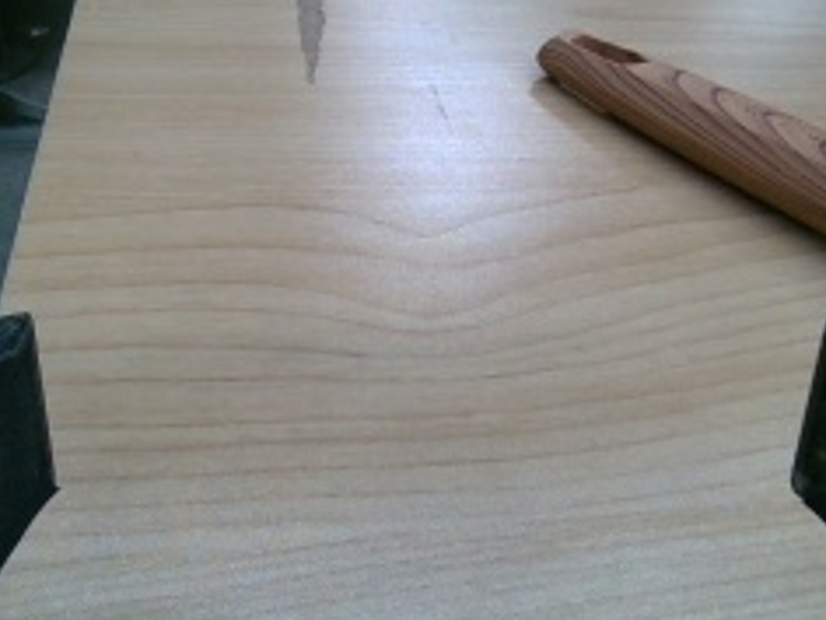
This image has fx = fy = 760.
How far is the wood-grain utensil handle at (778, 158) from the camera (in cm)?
17.3
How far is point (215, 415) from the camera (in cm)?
14.1
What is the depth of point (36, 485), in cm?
8.8
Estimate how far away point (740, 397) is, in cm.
14.8
